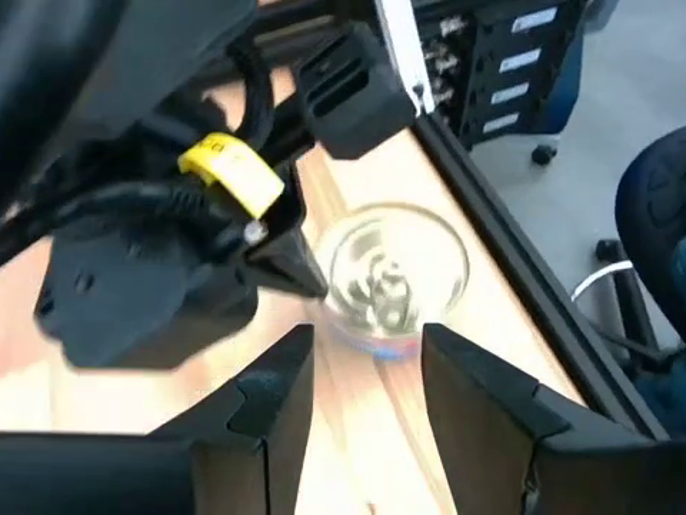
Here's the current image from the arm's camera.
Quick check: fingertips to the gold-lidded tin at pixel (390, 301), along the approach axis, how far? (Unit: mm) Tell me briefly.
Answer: 131 millimeters more.
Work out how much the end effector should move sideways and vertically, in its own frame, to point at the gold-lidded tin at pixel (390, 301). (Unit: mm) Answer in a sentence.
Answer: Shift 22 millimeters to the right and 49 millimeters down.
